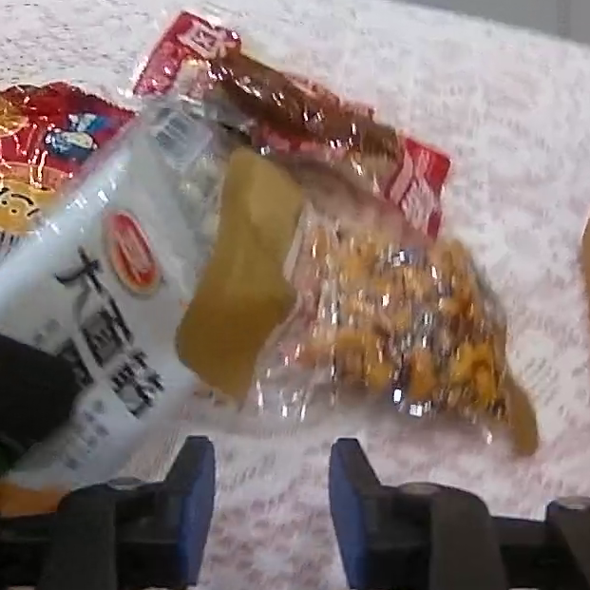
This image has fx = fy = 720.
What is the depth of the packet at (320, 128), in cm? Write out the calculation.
Physical size ~ 13.1 cm
Edges: (154, 48), (442, 187)
Apparent size = sqrt((442 - 154)**2 + (187 - 48)**2) = 320 px
Depth = focal length * physical size / apparent size = 720 * 13.1 / 320 = 29.5 cm
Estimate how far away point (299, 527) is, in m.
0.17
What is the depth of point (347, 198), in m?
0.26
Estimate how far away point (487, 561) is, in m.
0.08
